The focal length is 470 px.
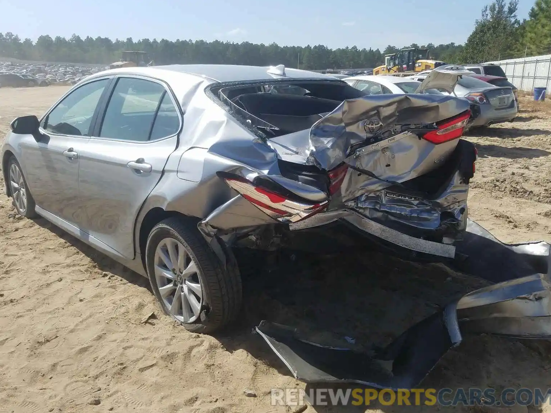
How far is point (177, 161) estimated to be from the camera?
2979 mm

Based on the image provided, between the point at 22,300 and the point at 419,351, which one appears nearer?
the point at 419,351

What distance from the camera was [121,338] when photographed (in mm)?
3193

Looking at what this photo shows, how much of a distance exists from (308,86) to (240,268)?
1.63 meters

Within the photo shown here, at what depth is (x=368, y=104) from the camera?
253 cm

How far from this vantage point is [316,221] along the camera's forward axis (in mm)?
2653

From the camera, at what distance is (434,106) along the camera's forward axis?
8.67 feet

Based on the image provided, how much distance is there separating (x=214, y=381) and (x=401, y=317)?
137cm

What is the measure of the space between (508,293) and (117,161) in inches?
106

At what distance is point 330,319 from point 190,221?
1188 millimetres

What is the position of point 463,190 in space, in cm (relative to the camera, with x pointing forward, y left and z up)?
(303, -121, 10)

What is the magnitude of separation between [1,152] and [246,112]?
378cm

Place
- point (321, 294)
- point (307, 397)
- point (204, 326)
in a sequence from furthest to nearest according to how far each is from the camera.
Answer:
point (321, 294) → point (204, 326) → point (307, 397)

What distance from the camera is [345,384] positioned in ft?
8.63

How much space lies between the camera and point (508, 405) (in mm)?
2416

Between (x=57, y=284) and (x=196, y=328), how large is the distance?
1556 millimetres

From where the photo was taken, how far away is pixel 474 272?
3.42 metres

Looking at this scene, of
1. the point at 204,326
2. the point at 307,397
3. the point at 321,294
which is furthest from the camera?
the point at 321,294

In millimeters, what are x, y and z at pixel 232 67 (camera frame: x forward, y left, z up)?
(3818, 346, 1119)

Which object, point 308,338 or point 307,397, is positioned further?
point 308,338

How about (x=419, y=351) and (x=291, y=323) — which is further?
(x=291, y=323)

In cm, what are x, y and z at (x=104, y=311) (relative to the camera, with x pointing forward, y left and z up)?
(353, 127, -78)

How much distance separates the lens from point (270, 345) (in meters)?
2.65
